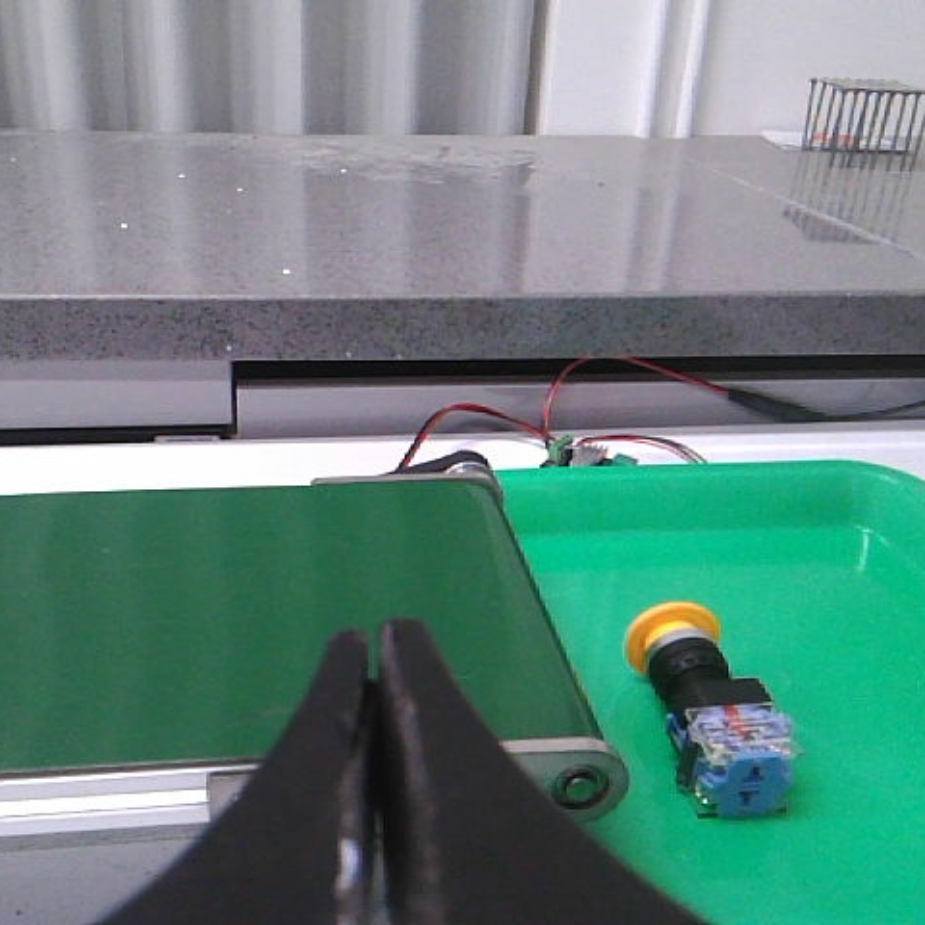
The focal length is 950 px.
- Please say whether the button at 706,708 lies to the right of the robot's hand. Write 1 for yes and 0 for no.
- 1
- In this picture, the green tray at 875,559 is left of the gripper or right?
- Right, judging by the image.
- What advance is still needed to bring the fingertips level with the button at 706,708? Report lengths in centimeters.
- Estimated 18.1 cm.
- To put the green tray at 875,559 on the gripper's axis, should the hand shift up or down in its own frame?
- You'd move down.
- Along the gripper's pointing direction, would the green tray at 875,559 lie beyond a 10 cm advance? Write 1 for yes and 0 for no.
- 1
